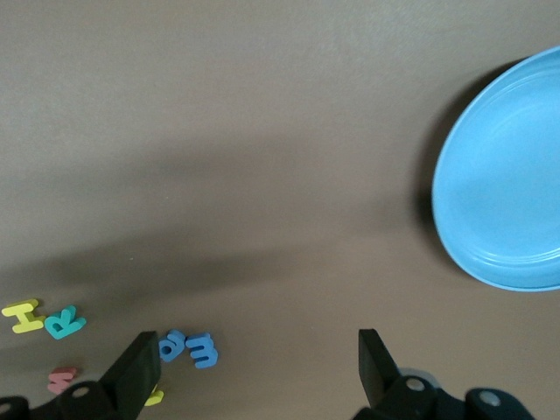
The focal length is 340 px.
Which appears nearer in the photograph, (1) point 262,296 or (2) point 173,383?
(1) point 262,296

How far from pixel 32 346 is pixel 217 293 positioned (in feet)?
0.677

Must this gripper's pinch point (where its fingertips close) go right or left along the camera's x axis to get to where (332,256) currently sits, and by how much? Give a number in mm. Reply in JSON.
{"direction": "right", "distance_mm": 58}

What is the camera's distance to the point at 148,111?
27.1cm

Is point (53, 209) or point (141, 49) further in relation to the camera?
point (53, 209)

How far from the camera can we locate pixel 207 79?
263 millimetres

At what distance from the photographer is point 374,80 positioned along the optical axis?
26.2cm

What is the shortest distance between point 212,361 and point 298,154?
0.745ft

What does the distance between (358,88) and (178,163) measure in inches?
6.21

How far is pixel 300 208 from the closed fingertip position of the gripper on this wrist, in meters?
0.149

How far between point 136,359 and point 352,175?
21.5 cm

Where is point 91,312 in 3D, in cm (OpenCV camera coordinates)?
(-18.9, 10.1, 33.3)

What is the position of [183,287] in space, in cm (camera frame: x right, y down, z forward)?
(-9.4, 7.3, 32.3)

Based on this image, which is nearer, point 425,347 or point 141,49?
point 141,49

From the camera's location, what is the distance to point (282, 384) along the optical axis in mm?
362

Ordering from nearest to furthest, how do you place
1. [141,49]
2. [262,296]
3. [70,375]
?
[141,49] < [262,296] < [70,375]

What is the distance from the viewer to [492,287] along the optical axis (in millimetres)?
321

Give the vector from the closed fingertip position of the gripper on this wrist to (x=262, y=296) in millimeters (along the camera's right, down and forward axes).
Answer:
(-7, 22, 161)

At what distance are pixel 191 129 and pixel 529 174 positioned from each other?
0.929 ft

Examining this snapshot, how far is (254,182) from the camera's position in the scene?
289 millimetres

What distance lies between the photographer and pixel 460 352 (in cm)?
34.7

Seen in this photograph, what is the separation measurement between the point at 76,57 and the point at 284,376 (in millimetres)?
350

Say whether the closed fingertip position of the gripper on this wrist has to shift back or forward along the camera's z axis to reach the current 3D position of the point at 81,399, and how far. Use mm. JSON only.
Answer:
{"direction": "back", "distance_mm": 65}

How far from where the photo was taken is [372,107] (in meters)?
0.269

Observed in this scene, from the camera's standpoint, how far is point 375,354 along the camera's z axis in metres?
0.124

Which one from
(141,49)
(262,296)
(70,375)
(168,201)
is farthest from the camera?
(70,375)

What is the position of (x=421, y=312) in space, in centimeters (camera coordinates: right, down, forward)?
(13.7, 10.0, 33.1)
